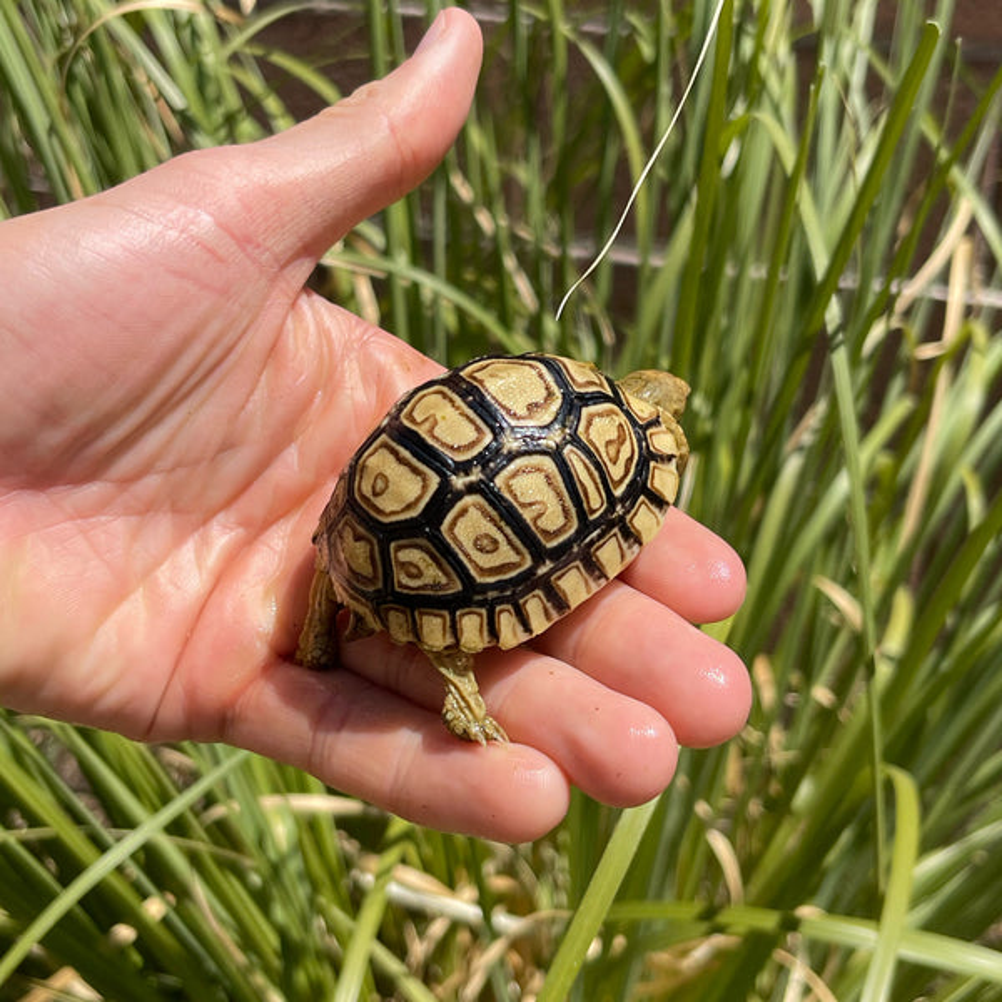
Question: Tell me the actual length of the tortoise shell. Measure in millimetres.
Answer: 62

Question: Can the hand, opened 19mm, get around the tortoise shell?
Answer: no

